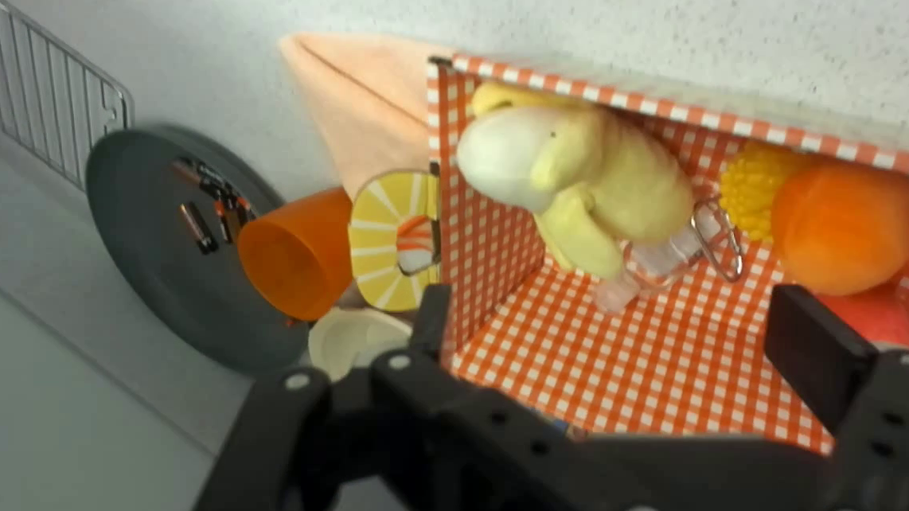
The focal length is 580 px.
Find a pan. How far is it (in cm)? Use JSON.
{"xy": [182, 259], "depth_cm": 53.0}
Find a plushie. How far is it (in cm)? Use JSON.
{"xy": [640, 181], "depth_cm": 24.9}
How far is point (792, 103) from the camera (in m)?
0.274
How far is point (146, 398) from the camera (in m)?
0.525
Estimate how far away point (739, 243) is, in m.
0.303
